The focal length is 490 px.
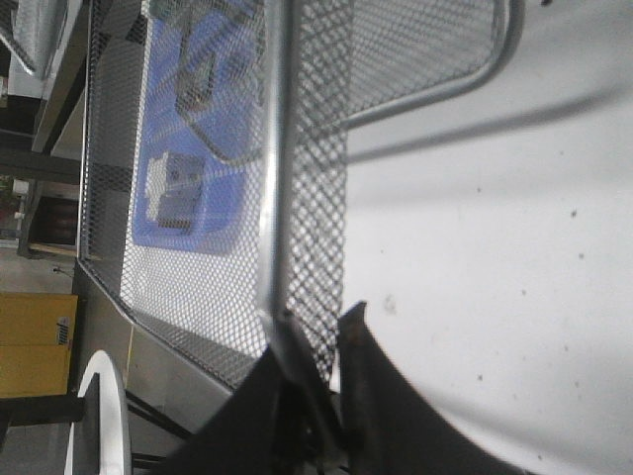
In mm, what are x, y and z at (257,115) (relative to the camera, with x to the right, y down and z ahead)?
(-26, -51, 225)

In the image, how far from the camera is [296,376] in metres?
0.09

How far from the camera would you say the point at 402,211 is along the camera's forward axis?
233mm

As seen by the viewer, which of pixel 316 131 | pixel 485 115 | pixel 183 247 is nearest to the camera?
pixel 316 131

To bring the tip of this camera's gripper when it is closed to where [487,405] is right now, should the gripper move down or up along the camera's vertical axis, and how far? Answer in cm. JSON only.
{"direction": "down", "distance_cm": 3.5}

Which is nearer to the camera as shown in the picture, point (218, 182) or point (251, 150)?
point (251, 150)

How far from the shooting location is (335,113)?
0.10m

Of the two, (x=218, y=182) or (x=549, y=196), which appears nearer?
(x=549, y=196)

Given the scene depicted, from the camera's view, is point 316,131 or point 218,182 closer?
point 316,131

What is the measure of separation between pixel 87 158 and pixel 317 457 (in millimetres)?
279

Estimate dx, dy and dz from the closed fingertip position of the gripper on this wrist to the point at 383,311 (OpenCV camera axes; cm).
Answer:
(3.1, 0.9, 12.1)

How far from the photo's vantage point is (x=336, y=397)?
110mm

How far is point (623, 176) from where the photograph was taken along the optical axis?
0.15 metres

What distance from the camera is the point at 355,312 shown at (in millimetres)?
116

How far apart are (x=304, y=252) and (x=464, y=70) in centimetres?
9.6

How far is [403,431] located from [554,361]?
11.8 cm

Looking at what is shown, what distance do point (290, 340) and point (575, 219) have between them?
12.4 cm

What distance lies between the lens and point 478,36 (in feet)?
0.68

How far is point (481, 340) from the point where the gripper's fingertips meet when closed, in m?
0.10

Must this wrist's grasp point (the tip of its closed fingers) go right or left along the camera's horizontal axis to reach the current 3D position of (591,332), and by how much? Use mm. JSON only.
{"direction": "right", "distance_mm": 85}

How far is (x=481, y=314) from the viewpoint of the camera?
191 mm

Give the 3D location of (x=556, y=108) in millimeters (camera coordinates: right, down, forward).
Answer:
(86, -42, 175)

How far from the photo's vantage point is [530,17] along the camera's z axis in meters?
0.19

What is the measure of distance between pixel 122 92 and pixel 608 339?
292 millimetres

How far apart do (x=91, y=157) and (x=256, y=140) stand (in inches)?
5.81

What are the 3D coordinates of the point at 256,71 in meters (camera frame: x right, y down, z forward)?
(-0.026, -0.071, 0.226)

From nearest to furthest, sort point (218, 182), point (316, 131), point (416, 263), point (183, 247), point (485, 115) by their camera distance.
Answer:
point (316, 131) < point (485, 115) < point (416, 263) < point (218, 182) < point (183, 247)
